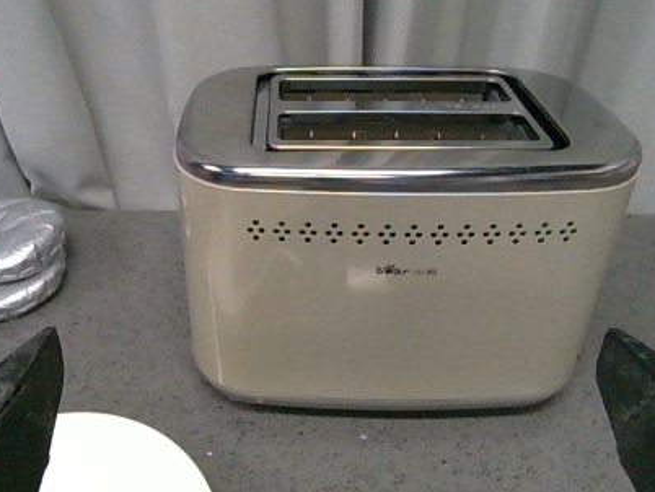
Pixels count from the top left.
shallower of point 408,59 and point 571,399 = Point 571,399
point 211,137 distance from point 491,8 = 34.2 cm
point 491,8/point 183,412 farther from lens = Point 491,8
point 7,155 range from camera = 55.5 cm
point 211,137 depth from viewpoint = 34.1 cm
